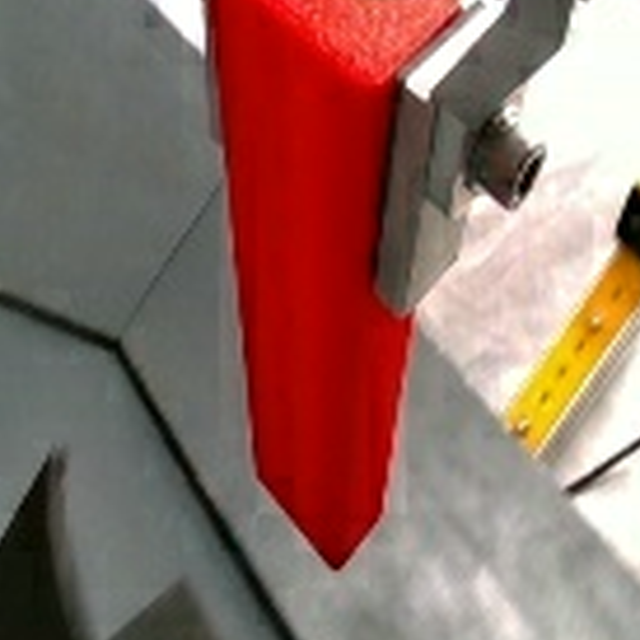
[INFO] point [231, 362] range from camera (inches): 20.3
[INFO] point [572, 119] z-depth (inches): 24.6
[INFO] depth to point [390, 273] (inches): 5.1
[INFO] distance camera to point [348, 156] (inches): 4.8
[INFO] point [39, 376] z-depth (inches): 16.5
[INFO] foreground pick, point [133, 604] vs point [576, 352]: point [133, 604]
